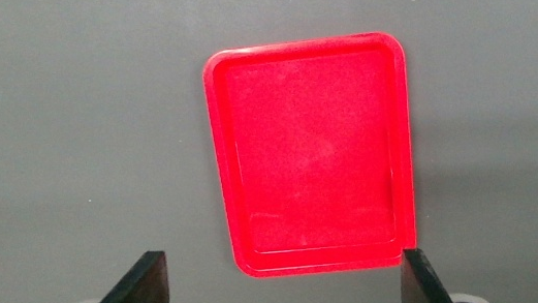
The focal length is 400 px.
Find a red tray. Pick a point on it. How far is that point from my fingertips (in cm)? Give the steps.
Where the fingertips would meet: pixel (285, 275), depth ≈ 16.4 cm
Red tray: pixel (309, 115), depth ≈ 56.6 cm
Forward = object depth − fingertip depth = 56.6 − 16.4 = 40.2 cm
Right of the fingertips ≈ 0.8 cm
Down from the fingertips ≈ -7.5 cm
Straight-line distance = √(forward² + right² + down²) = √(40.2² + 0.8² + (-7.5)²) = 40.9 cm
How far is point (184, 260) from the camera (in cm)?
62.4
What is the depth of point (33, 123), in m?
0.581
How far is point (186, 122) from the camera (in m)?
0.575
